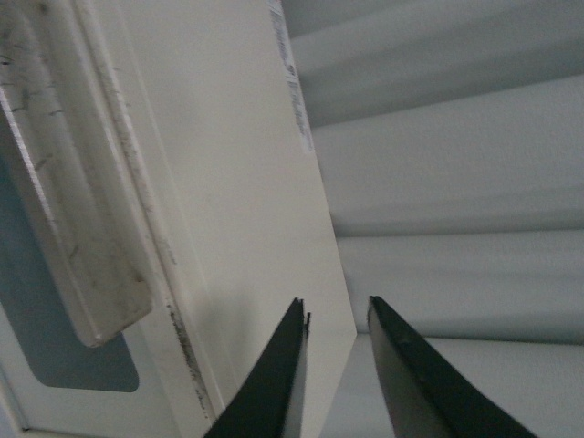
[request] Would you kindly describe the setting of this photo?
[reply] It is a dim, close-up scene with a broad grey folded or ridged surface on the right.
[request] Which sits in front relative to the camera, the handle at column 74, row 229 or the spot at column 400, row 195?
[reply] The handle at column 74, row 229
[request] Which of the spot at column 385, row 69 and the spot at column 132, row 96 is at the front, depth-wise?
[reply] The spot at column 132, row 96
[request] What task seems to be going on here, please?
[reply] Possibly reaching towards a pale, appliance-like object
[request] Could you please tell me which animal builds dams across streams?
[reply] The beaver
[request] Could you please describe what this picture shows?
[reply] Two dark gripper fingers are in front of a worn, pale appliance-like object with a raised bar on its left, beside a grey surface with broad folds or ridges.
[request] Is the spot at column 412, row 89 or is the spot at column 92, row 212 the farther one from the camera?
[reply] The spot at column 412, row 89
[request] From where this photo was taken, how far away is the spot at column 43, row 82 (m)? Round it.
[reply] 0.12 meters
